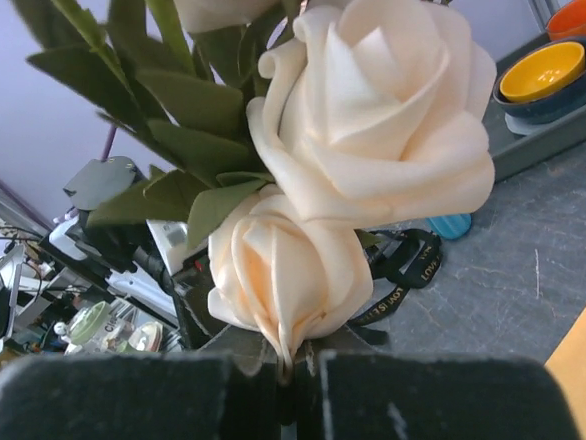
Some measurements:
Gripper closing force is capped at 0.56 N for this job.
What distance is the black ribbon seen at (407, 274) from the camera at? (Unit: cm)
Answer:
59.0 centimetres.
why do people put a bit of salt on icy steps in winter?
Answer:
Salt lowers the freezing point of water, so the ice melts and the steps are less slippery.
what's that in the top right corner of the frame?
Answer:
It's a few stacked bowls, with a yellow one inside a dark one.
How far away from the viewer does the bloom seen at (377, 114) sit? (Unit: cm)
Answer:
8.2 centimetres.
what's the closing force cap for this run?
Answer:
The closing force is capped at 0.56 N.
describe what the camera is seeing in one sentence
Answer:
A gripper is holding artificial cream roses with green leaves above a grey surface, with bowls, a black strap and assorted clutter in the background.
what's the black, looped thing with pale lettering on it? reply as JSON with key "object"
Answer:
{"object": "strap"}
